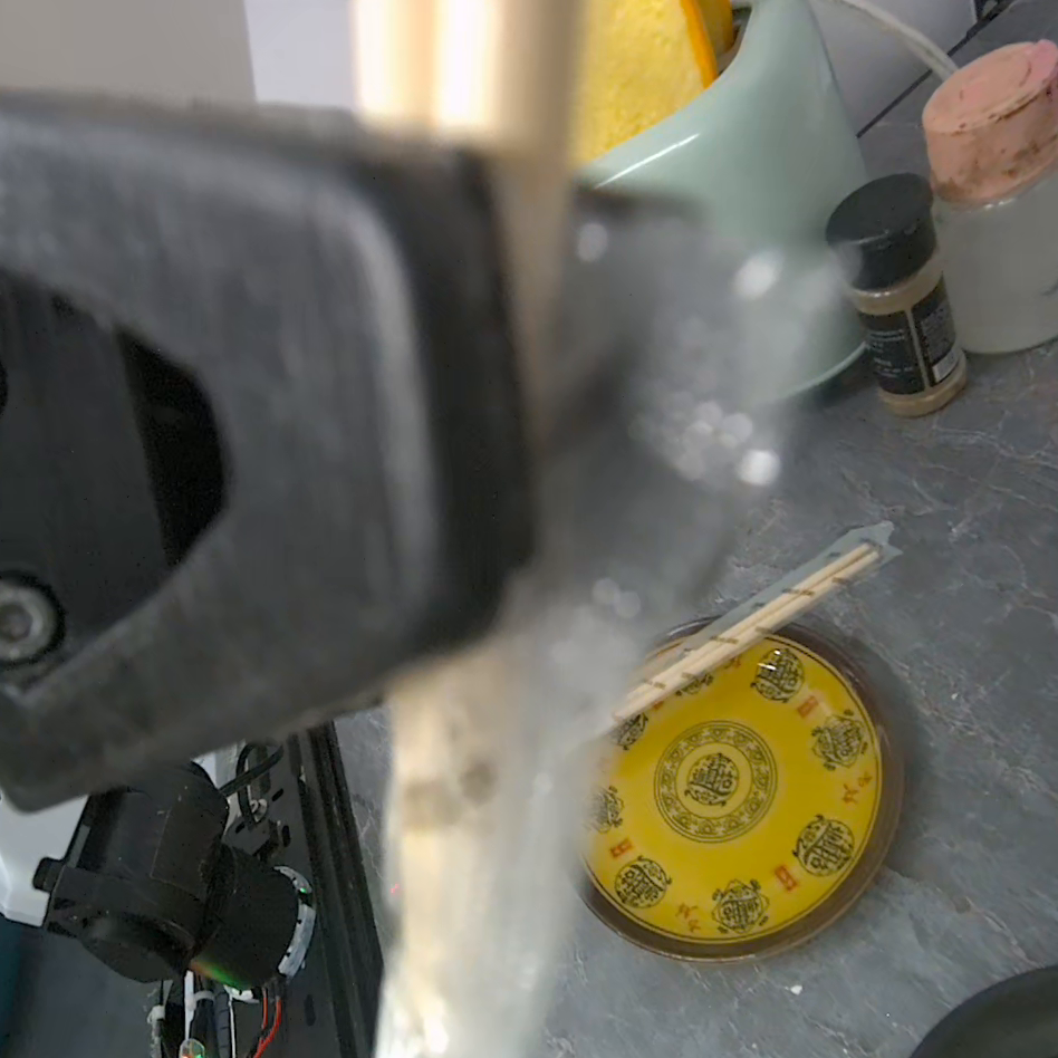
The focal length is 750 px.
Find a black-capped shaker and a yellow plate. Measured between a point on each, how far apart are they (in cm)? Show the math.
Black-capped shaker: at (903, 289), depth ≈ 33.1 cm
Yellow plate: at (742, 826), depth ≈ 31.8 cm
Difference in the image plane ≈ 23.1 cm
Depth difference = 33.1 − 31.8 = 1.3 cm
Distance = √(difference in the image plane² + depth difference²) = √(23.1² + 1.3²) = 23.1 cm
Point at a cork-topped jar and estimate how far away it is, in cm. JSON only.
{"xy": [1010, 207], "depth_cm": 32.2}
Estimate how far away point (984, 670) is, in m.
0.298
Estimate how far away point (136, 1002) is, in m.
0.490
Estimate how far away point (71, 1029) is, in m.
0.516
